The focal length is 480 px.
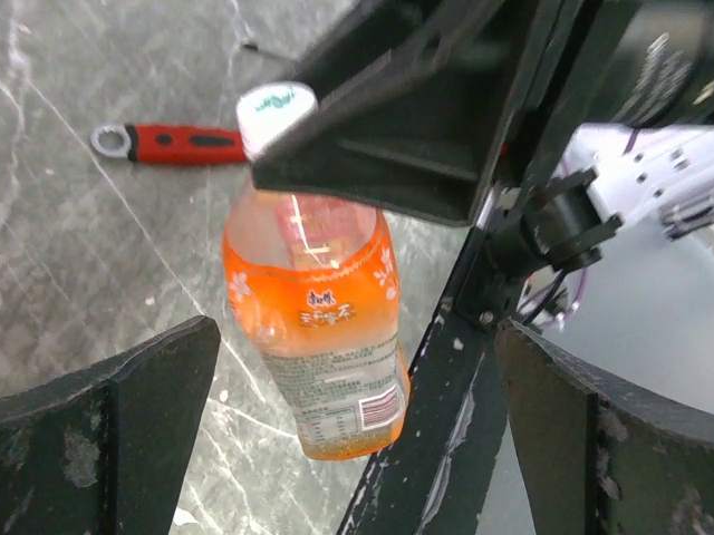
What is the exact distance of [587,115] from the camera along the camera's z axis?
0.147 m

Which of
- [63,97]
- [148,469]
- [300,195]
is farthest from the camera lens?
[63,97]

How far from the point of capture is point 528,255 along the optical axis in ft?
1.599

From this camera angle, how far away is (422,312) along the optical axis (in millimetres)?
485

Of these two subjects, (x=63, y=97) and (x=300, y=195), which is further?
(x=63, y=97)

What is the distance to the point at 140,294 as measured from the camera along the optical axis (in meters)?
0.384

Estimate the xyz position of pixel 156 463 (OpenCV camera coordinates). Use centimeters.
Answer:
(-4.5, 4.5, 11.0)

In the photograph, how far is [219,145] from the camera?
44.2 cm

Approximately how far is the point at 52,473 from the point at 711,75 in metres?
0.187

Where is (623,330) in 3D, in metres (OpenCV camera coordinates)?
(0.341, 0.081, 0.600)

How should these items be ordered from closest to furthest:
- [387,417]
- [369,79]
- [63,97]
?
[369,79] → [387,417] → [63,97]

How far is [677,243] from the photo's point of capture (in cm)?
72.5

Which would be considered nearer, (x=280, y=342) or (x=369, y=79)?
(x=369, y=79)

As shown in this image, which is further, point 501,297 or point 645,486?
point 501,297

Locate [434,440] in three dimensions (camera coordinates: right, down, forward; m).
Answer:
(0.072, 0.160, 0.439)

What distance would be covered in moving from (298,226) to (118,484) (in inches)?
4.06

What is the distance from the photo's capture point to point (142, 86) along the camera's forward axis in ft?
1.474

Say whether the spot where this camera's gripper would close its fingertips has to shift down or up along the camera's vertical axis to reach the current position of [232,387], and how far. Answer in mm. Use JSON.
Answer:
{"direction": "down", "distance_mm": 77}

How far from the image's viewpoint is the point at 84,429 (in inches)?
3.29

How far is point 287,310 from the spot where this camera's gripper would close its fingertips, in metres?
0.041

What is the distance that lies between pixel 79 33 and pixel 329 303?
42.2cm

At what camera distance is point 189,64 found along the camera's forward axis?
478 mm

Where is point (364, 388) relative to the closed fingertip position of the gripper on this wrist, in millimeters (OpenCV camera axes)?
(4, 34, 60)

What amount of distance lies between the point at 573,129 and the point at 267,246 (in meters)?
0.110

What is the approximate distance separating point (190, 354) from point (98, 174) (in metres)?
0.339

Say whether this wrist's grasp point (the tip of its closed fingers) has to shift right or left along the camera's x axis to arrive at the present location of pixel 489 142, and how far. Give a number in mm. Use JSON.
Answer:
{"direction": "right", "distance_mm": 40}

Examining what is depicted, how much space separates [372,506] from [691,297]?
0.589 meters
